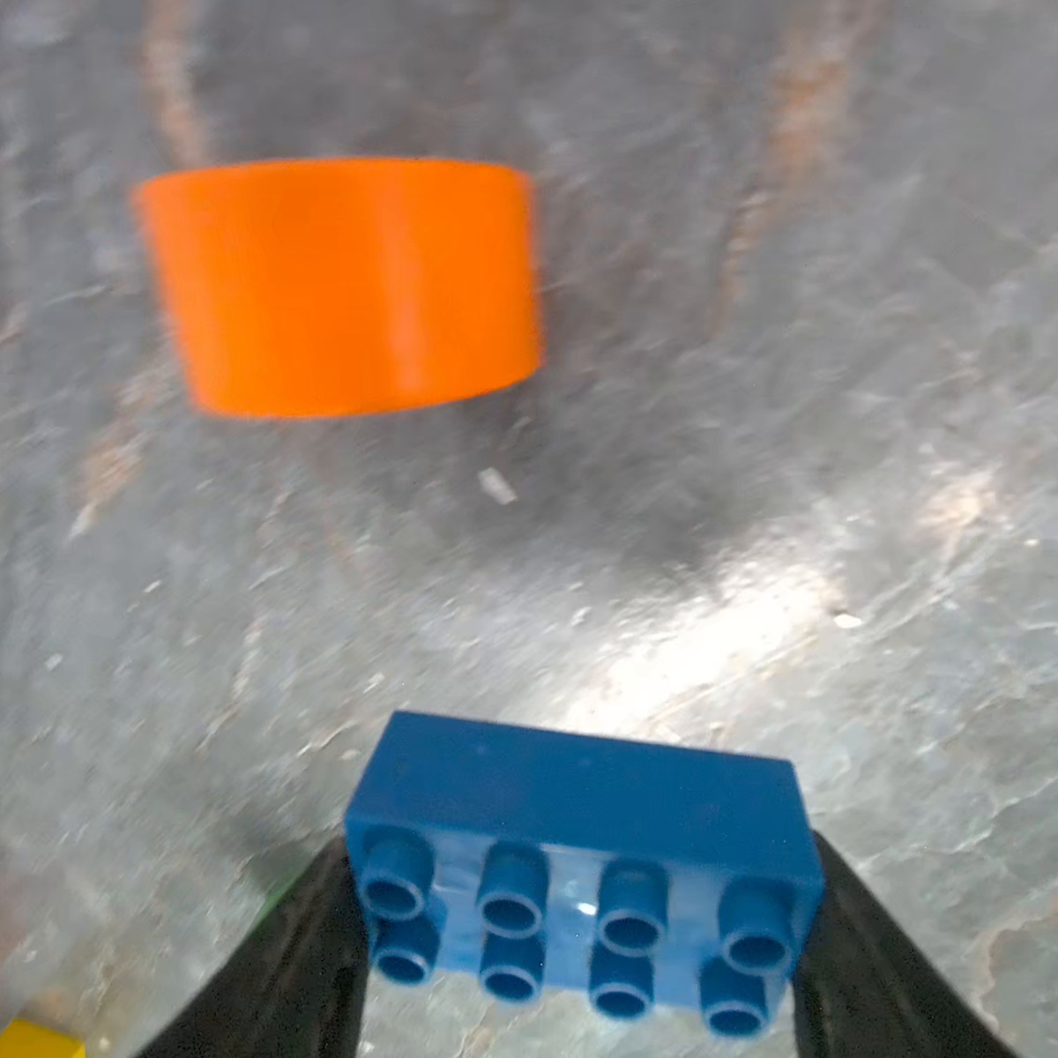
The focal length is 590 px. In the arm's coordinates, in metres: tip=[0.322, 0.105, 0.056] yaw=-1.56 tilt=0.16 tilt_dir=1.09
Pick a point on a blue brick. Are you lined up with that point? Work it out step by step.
Blue brick: at (574, 788)
Going straight down, the gripper lands at: (579, 866)
Error right in the picture ~ 0.000 m
Error up in the picture ~ 0.020 m
Picture right, in the arm's axes = (cos(yaw), sin(yaw)) = (cos(-1.56), sin(-1.56)) = (0.011, -1.000)
Picture up, in the arm's axes = (-sin(yaw), cos(yaw)) = (1.000, 0.011)
Move = error right * picture right + error up * picture up = 0.000 * (0.011, -1.000) + 0.020 * (1.000, 0.011) = (0.020, 0.000) m
New position = tip + move = (0.322, 0.105) + (0.020, 0.000) = (0.342, 0.105) m
Length of the move = sqrt(0.020**2 + 0.000**2) = 0.02000 m
Lined up (within 0.02 m)? 0.02000 >= 0.02, so no
